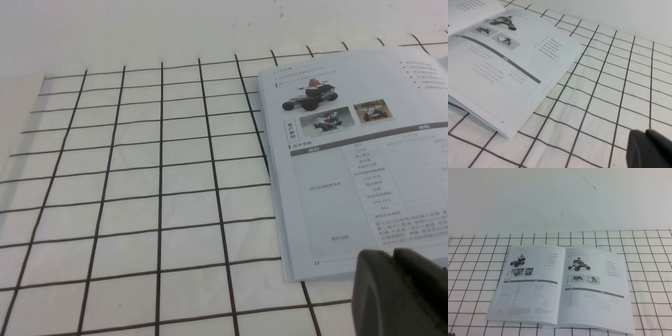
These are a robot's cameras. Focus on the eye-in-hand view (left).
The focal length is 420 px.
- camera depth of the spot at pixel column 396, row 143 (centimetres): 36.5
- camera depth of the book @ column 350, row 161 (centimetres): 36.4
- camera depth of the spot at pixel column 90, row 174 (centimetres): 40.8
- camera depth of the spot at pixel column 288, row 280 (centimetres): 29.9
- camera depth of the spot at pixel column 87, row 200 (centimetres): 38.0
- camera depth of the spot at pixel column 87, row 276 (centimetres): 31.6
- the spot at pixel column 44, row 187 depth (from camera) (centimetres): 39.8
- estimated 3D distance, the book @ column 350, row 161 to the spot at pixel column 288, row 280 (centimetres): 12.6
